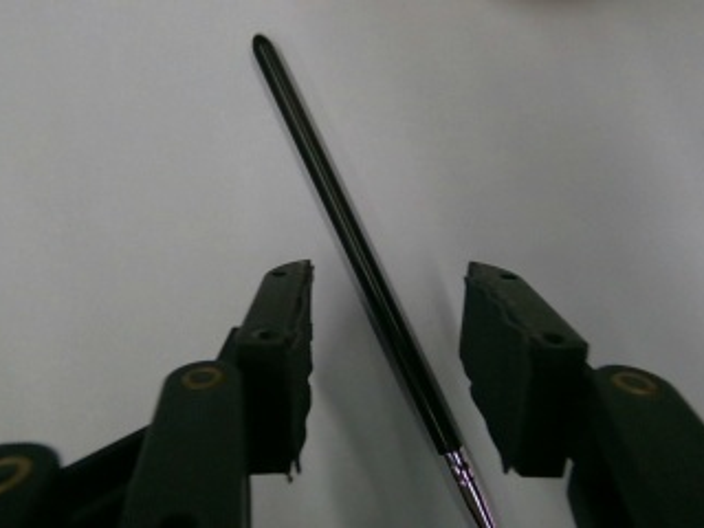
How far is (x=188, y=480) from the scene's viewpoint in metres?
0.051

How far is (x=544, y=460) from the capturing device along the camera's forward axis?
73mm

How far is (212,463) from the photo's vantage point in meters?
0.053

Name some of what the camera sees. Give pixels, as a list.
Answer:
- brush handle (348, 234)

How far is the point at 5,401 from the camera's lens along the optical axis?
0.129 meters

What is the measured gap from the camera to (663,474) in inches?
2.11

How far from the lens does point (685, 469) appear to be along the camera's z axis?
0.054 m

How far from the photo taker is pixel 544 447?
0.073m
